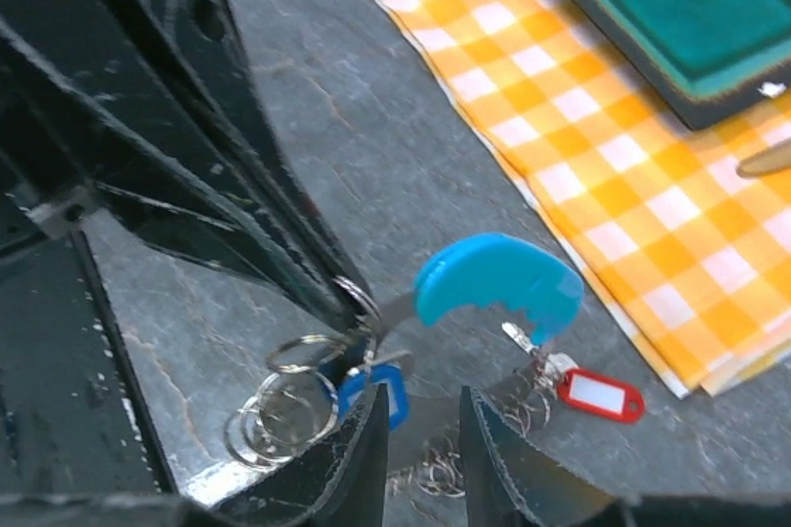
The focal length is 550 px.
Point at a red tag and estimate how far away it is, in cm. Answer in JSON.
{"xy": [585, 391], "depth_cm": 29.7}
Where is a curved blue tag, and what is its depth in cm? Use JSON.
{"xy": [488, 268], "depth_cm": 19.4}
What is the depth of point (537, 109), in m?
0.37
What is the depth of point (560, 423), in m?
0.30
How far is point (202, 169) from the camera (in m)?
0.13
